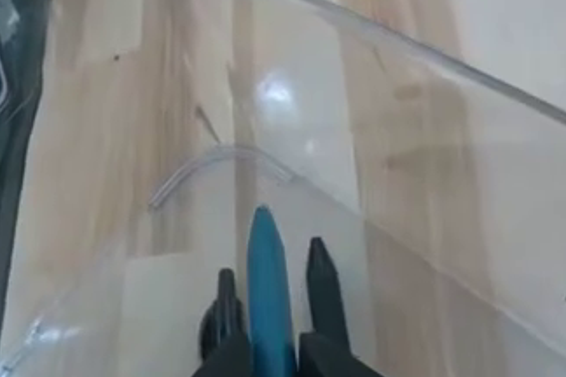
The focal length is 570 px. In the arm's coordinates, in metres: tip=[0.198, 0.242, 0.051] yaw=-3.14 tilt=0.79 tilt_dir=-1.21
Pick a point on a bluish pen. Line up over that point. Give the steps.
Bluish pen: pixel (268, 323)
Where the gripper would land: (276, 350)
Offset right in the image ≈ 0.001 m
Offset up in the image ≈ 0.003 m
Image right, in the arm's axes = (cos(yaw), sin(yaw)) = (cos(-3.14), sin(-3.14)) = (-1.000, -0.002)
Image up, in the arm's axes = (-sin(yaw), cos(yaw)) = (0.002, -1.000)
Move = offset right × image right + offset up × image up = 0.001 × (-1.000, -0.002) + 0.003 × (0.002, -1.000) = (-0.001, -0.003) m
New position = tip + move = (0.198, 0.242) + (-0.001, -0.003) = (0.197, 0.239) m
Length of the move = √((-0.001)² + (-0.003)²) = 0.003 m
Lined up to begin with (within 0.02 m)? 0.003 < 0.02, so yes
